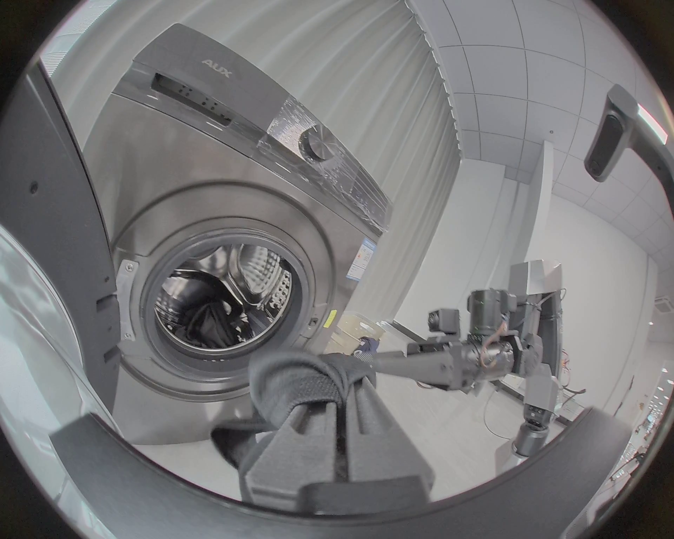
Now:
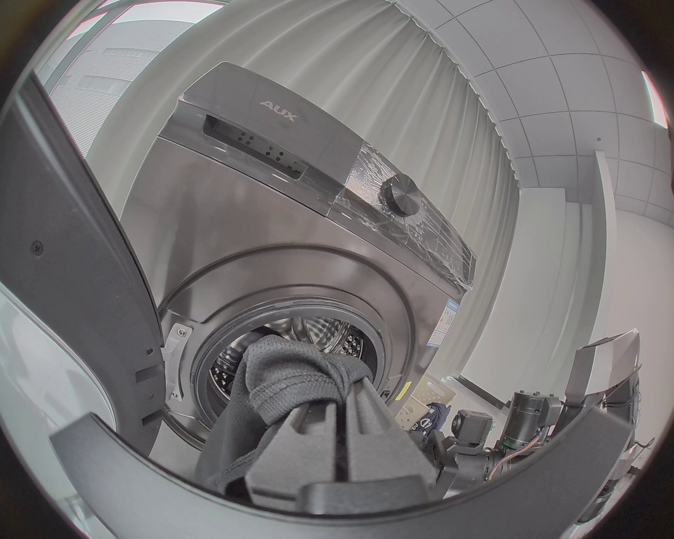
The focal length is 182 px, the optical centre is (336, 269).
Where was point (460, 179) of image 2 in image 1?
[400, 140]
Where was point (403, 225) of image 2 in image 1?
[319, 168]
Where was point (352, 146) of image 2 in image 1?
[278, 99]
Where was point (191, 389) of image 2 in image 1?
[141, 324]
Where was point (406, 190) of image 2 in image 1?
[322, 138]
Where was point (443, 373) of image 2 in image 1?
[378, 317]
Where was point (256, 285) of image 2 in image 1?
[191, 218]
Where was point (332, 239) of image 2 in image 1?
[256, 177]
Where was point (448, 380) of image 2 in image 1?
[382, 324]
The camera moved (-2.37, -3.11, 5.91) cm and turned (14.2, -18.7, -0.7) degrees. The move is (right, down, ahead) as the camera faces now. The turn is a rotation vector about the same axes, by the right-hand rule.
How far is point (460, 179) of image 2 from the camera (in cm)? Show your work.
In image 1: (400, 140)
Lens distortion: too large to triangulate
Depth: about 106.3 cm
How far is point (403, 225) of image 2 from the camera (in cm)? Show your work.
In image 1: (319, 168)
Lens distortion: too large to triangulate
Depth: about 23.7 cm
